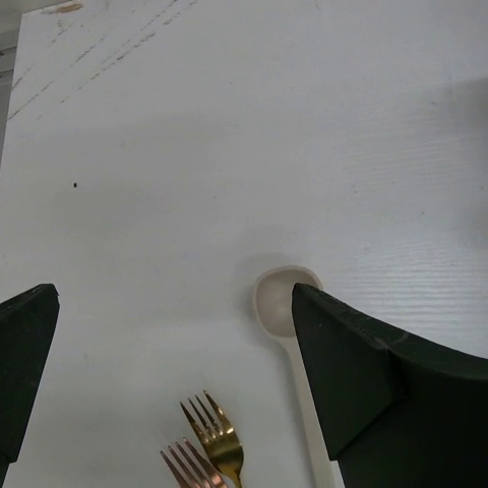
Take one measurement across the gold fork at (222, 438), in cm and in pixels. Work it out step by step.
Physical size ≈ 2.4 cm
Opposite edges: (203, 449), (235, 431)
Apparent size = √((235 − 203)² + (449 − 431)²) = 37 px
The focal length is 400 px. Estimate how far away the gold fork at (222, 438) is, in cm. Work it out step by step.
Depth = focal length × physical size ÷ apparent size = 400 × 2.4 ÷ 37 = 25.9 cm
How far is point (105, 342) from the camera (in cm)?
29.9
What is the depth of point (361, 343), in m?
0.091
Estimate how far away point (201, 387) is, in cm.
27.2
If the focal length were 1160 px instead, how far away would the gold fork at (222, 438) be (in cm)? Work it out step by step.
Depth = focal length × physical size ÷ apparent size = 1160 × 2.4 ÷ 37 = 75.2 cm
